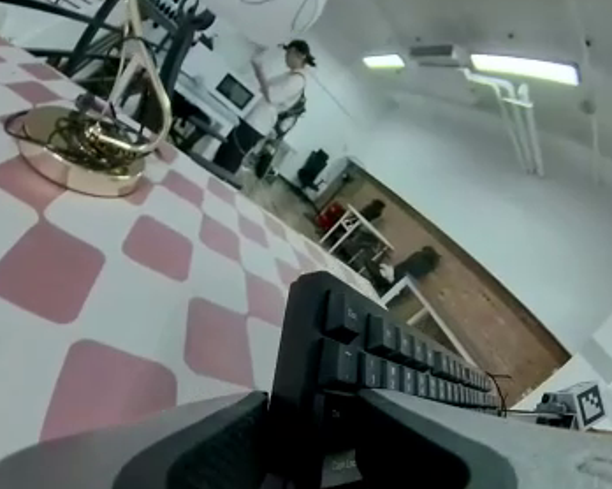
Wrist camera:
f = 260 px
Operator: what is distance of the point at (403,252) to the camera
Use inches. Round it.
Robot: Approximately 150in.
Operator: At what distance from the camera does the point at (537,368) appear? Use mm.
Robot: Approximately 1916mm.
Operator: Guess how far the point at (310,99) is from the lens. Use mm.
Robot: Approximately 5475mm.
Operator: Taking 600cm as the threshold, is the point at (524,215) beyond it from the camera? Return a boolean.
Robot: False
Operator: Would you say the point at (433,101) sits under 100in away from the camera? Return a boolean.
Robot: False
